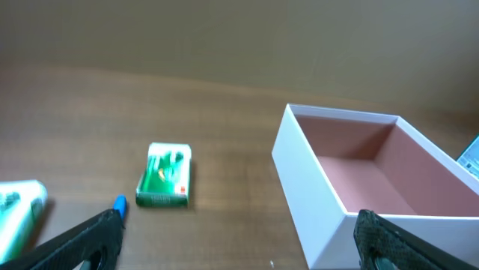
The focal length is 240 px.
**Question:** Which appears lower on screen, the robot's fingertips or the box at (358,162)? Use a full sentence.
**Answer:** In the 2D image, the robot's fingertips appear lower than the box at (358,162).

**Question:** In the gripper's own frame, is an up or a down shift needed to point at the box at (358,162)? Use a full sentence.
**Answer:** To aim directly at the box at (358,162), the end effector must shift, in its own frame, down.

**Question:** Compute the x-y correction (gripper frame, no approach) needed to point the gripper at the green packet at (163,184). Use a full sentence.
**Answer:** To center the green packet at (163,184) on the tool axis, the gripper moves 8.7 cm to the left and 10.0 cm down.

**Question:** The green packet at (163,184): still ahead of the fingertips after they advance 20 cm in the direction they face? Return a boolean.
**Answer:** False

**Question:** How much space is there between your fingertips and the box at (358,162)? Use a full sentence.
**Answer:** Right now, the box at (358,162) is 38.3 cm from the gripper tips.

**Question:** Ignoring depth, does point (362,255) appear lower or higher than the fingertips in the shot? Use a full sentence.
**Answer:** In the shot, point (362,255) appears lower than the fingertips.

